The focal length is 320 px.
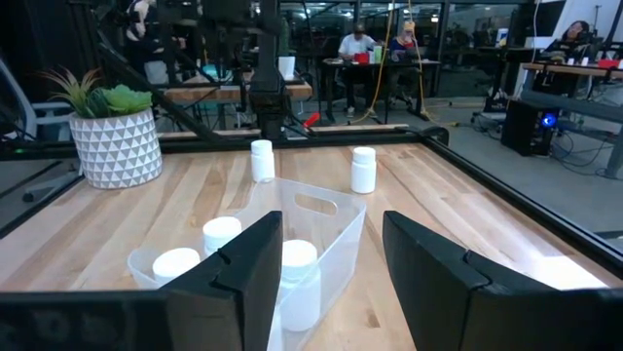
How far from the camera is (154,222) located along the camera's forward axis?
44.9 cm

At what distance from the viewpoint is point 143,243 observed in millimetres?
405

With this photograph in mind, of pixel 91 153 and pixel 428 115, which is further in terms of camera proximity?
pixel 428 115

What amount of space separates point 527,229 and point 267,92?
1.752 ft

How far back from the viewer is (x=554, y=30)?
3280 millimetres

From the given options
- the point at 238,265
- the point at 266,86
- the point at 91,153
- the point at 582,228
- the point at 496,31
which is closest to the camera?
the point at 238,265

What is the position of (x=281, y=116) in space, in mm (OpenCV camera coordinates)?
(-65, -138, 731)

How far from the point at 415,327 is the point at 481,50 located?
4.24 metres

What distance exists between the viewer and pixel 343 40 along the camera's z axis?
364.4cm

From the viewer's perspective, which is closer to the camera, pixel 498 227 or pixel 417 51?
pixel 498 227

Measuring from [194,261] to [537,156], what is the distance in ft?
11.41

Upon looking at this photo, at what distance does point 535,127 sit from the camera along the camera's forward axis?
9.338 ft

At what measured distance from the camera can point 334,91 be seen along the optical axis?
3949mm

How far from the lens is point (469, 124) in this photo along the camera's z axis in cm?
394.6

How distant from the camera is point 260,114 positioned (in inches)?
28.60

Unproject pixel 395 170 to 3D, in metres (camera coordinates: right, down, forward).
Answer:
(0.169, -0.012, 0.626)

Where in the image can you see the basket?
(326, 211)

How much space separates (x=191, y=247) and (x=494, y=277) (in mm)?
386
